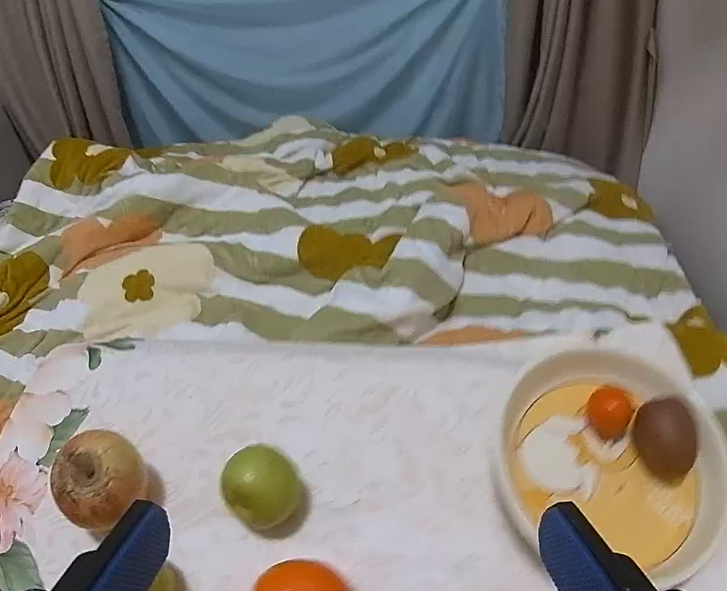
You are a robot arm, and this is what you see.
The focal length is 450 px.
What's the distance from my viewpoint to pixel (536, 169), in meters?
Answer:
1.076 m
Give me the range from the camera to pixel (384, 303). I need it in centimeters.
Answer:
61.3 cm
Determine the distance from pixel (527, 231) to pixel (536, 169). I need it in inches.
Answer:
12.8 in
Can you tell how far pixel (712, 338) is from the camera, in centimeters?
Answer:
48.2 cm
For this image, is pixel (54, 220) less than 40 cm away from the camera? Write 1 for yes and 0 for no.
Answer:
0
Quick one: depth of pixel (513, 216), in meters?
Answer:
0.861 m
